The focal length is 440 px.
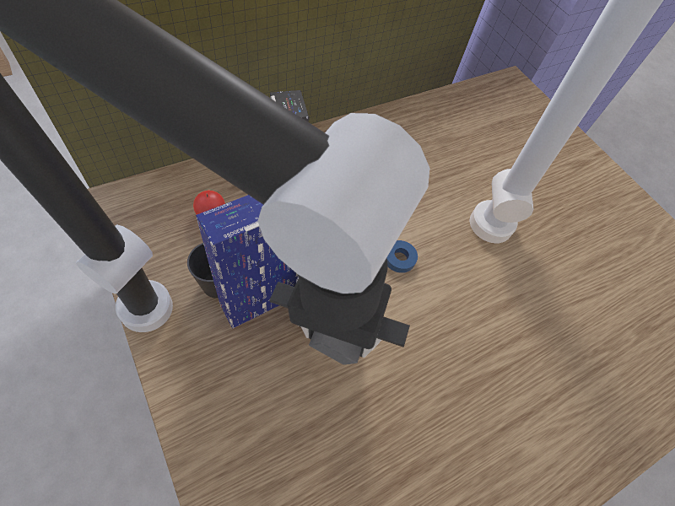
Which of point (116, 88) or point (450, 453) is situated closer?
point (116, 88)

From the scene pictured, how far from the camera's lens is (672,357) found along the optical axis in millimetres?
923

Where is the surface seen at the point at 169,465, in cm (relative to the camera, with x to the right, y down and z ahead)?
(-27.2, 34.4, 71.7)

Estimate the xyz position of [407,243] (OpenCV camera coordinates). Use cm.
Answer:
(15.2, -2.1, 97.1)

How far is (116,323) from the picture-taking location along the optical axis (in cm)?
155.9

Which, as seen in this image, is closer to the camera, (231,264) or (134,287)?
(231,264)

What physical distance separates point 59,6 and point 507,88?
4.298ft

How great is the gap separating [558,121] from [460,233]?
0.343 meters

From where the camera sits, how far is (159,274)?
2.909 feet

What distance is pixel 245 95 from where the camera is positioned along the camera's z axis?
0.808ft

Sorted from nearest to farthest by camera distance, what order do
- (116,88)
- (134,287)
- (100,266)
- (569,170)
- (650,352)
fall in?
1. (116,88)
2. (100,266)
3. (134,287)
4. (650,352)
5. (569,170)

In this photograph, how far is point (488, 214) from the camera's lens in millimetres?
992

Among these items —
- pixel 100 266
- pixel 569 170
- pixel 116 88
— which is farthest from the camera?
pixel 569 170

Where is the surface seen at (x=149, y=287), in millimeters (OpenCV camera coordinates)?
(-325, 59, 768)

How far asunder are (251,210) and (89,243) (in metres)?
0.226

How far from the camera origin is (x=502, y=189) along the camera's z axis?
926 millimetres

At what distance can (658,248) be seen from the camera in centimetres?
107.0

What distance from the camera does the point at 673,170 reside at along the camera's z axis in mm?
2300

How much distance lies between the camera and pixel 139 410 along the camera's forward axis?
1424 mm

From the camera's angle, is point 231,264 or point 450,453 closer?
point 231,264

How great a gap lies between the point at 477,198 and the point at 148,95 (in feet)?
3.126

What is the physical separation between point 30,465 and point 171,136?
4.936ft

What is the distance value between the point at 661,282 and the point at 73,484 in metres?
1.658
